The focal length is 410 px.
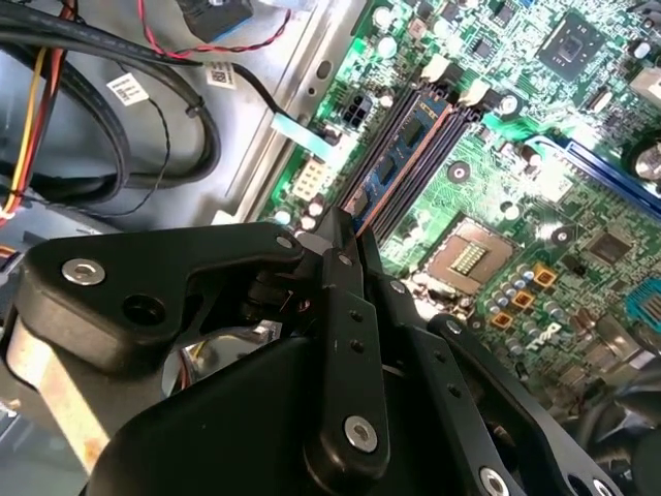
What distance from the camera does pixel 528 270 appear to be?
0.236m

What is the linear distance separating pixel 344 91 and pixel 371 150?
0.101ft

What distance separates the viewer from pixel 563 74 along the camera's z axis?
0.624 feet

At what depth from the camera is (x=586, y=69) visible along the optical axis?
0.189 m

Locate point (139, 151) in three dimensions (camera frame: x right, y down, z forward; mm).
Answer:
(-104, -53, 223)

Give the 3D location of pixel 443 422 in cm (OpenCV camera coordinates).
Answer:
(2.0, 3.1, 7.2)

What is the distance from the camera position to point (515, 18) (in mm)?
179

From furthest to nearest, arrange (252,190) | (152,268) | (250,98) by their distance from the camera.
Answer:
(252,190) > (250,98) > (152,268)

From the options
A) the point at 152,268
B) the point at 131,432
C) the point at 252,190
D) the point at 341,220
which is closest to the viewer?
the point at 131,432

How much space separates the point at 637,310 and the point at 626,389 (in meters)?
0.053

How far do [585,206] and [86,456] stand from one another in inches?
9.72

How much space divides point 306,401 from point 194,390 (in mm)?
19

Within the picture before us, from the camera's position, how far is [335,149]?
0.188 m

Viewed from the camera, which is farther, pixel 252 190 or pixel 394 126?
pixel 252 190

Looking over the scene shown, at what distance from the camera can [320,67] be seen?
19.9 cm

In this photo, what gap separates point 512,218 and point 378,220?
7.4 cm

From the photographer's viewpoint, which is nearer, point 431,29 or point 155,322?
point 155,322

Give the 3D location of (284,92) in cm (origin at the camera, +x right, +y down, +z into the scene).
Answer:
(-2.3, -7.9, 20.7)

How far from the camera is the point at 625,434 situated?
0.215m

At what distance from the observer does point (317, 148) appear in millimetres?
189

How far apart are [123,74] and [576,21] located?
0.211 m

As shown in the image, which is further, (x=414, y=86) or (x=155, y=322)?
(x=414, y=86)

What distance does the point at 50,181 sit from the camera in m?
0.205
